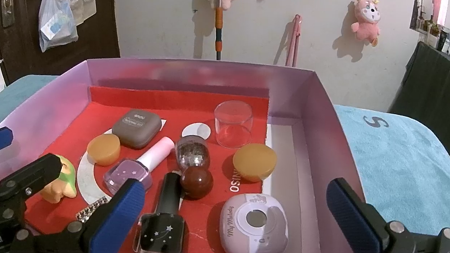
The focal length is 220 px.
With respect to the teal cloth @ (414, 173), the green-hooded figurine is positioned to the left in the frame.
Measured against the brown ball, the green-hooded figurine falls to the left in the image.
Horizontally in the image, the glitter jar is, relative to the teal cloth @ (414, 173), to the left.
